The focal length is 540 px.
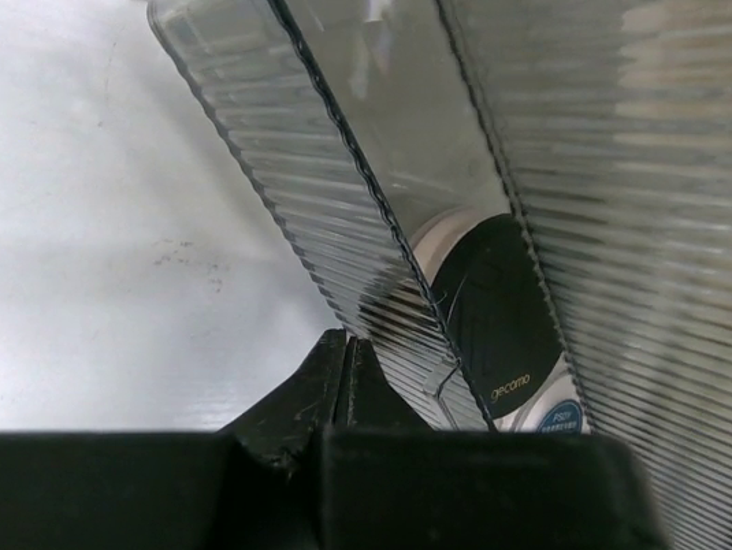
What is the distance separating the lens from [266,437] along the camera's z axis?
76 mm

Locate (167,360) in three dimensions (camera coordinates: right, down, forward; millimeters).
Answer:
(-69, 30, 186)

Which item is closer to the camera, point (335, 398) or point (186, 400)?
point (335, 398)

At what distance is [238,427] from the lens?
0.083 m

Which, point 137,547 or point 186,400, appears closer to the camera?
point 137,547

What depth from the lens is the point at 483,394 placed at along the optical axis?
150 mm

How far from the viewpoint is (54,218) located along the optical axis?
0.155 meters

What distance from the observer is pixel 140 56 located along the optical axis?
0.160 meters

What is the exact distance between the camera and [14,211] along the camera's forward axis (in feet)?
0.488

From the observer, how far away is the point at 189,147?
0.174 metres

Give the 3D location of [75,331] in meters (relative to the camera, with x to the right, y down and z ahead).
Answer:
(-0.090, 0.018, 0.166)

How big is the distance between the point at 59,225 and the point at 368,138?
0.323 ft

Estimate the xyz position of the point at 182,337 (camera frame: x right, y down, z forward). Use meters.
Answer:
(-0.064, 0.022, 0.188)

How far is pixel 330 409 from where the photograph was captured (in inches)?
3.54

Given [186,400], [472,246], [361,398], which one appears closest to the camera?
[361,398]

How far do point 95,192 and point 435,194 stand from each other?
0.103 meters

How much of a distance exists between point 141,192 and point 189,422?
8.5cm

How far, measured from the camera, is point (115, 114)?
0.159m

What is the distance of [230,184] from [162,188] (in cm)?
2.3

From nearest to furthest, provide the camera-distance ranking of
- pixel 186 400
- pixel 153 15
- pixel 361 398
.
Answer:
pixel 361 398
pixel 153 15
pixel 186 400

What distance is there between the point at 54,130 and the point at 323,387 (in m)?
0.112

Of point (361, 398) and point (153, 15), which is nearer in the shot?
point (361, 398)
